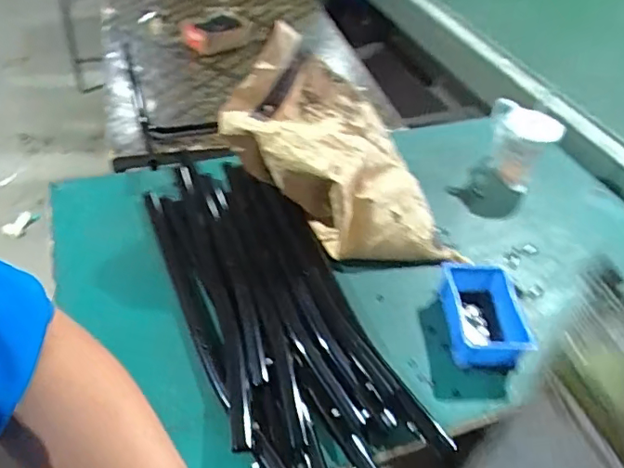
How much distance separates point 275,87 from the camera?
0.763 m

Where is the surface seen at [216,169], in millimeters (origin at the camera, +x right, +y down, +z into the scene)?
(-177, -120, 978)

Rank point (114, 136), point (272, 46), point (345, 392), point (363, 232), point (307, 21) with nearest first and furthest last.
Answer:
1. point (345, 392)
2. point (272, 46)
3. point (363, 232)
4. point (114, 136)
5. point (307, 21)

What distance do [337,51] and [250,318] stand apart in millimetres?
1085

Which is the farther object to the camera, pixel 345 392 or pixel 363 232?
pixel 363 232

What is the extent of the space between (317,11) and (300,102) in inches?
48.25

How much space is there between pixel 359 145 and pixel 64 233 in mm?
489

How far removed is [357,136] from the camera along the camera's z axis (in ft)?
2.689

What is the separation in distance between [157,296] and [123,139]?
1.547 ft

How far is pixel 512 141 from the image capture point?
103.6 cm

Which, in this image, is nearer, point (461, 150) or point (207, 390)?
point (207, 390)

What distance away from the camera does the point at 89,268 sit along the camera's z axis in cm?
81.0

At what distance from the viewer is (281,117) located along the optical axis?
0.800 meters

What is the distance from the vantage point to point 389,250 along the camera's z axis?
842 mm

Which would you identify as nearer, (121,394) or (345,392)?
(121,394)

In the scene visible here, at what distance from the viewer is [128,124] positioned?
1074 mm

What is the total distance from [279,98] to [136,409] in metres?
0.532

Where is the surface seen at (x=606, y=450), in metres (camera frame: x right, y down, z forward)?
(0.064, 0.047, 0.114)

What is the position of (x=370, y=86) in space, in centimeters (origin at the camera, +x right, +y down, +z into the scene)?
(15.1, -37.6, 134.6)

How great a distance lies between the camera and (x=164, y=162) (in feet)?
3.363

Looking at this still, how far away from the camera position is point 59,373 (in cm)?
34.3

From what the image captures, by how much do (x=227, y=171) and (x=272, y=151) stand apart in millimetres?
252

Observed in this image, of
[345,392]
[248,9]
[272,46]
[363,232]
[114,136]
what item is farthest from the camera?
[248,9]
